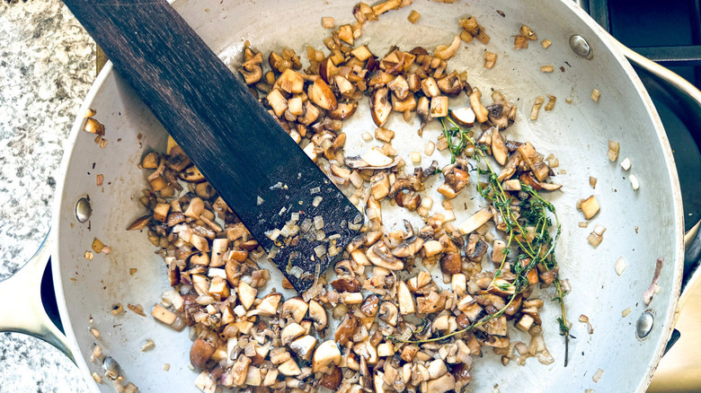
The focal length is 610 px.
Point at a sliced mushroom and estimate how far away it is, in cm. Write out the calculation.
Pixel: (367, 166)
Edges: (344, 161), (396, 165)
Apparent span = sqrt((396 - 344)^2 + (165 - 161)^2) = 52 px
True span ≈ 2.5 cm
Depth = focal length * true span / apparent span = 610 * 2.5 / 52 = 29.3 cm
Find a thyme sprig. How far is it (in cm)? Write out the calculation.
Pixel: (516, 230)
Edges: (448, 117), (564, 364)
Apparent span = sqrt((564 - 448)^2 + (364 - 117)^2) = 273 px
True span ≈ 12.7 cm
Depth = focal length * true span / apparent span = 610 * 12.7 / 273 = 28.4 cm
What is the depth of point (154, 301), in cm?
28.4
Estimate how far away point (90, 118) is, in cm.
24.5
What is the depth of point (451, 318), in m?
0.27
